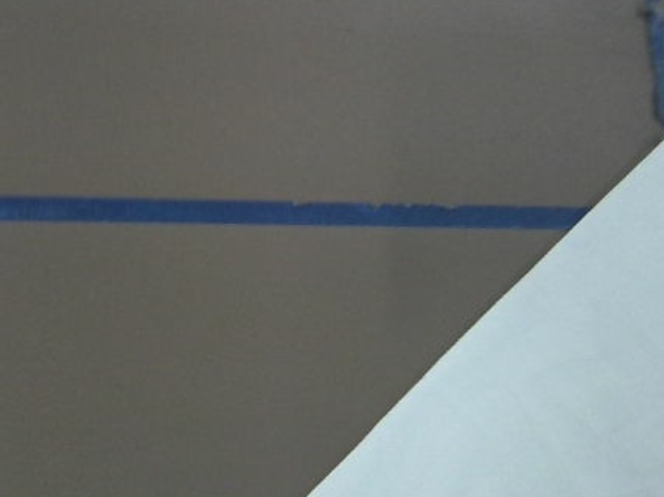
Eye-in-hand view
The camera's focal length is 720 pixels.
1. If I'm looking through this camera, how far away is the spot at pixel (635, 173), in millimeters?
Estimated at 283 millimeters.
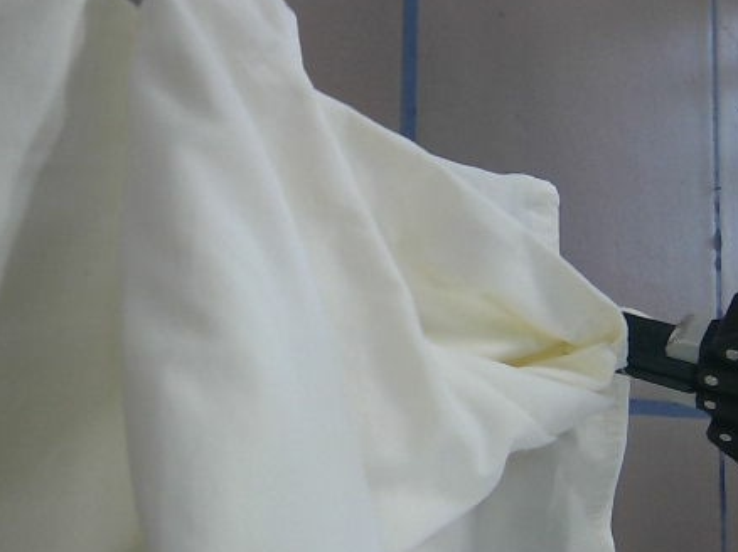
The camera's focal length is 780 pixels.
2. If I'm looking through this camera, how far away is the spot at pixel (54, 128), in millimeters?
Estimated at 194 millimeters.
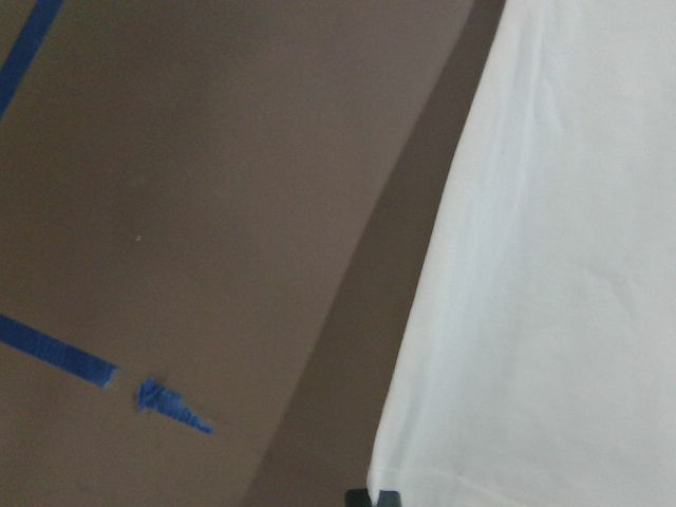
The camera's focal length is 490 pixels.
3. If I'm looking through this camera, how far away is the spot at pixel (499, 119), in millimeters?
Estimated at 212 millimeters.
